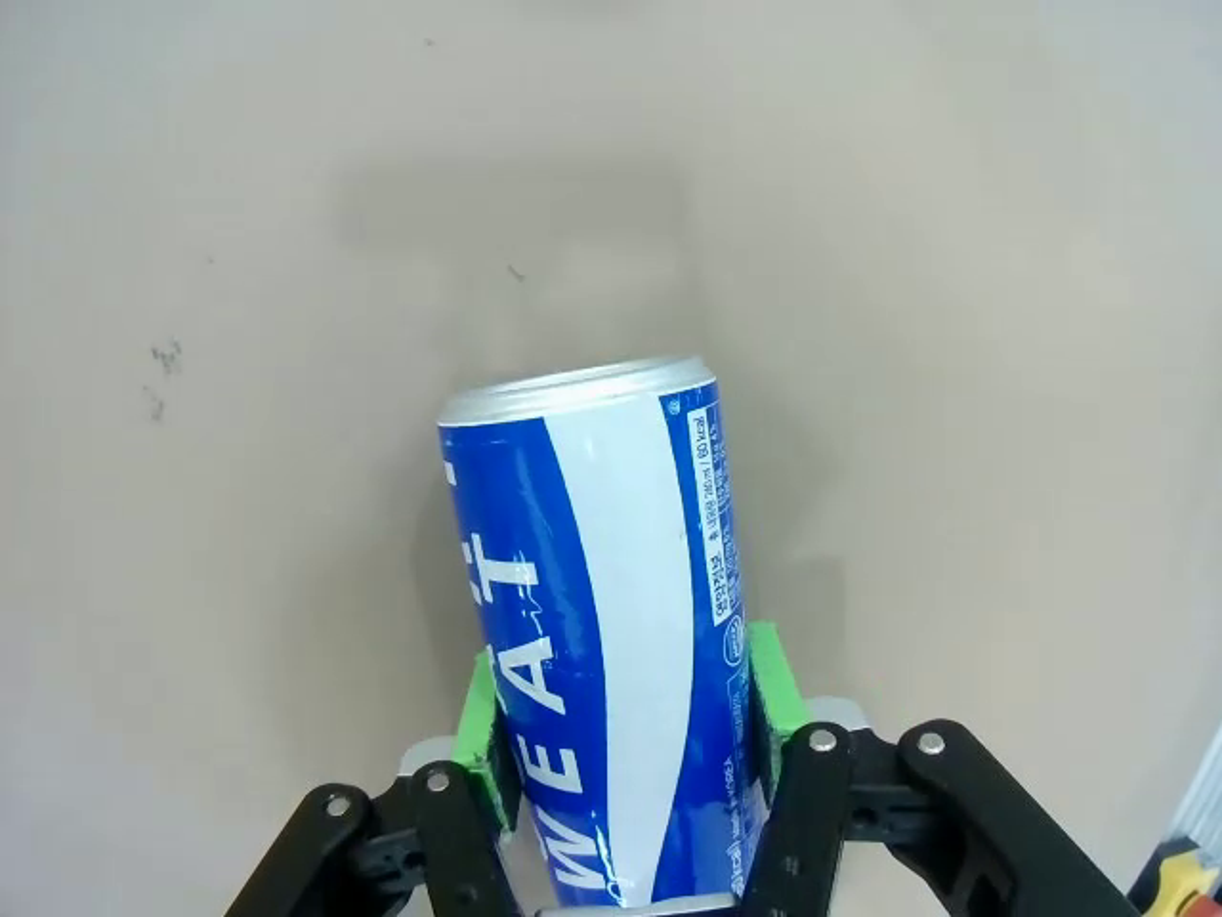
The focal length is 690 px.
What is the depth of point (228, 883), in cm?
14.8
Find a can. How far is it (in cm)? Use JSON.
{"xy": [587, 476], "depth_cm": 10.6}
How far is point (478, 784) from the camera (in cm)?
10.8
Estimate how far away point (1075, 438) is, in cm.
18.5
